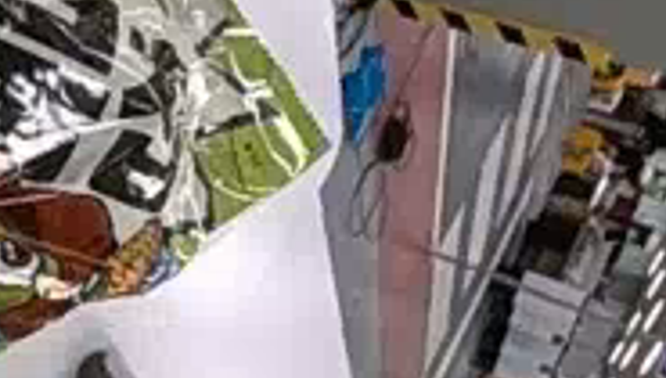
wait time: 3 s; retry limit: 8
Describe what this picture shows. A blurry, tilted view shows a shiny patterned package in green, black and brown on a white surface at left, with a floor with a reddish stripe and a cluttered area beyond it at right.
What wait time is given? 3 s
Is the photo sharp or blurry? Blurry
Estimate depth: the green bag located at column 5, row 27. 0.6 ft
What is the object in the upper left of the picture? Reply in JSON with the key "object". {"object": "shiny plastic package"}
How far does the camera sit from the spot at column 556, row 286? 30.0 ft
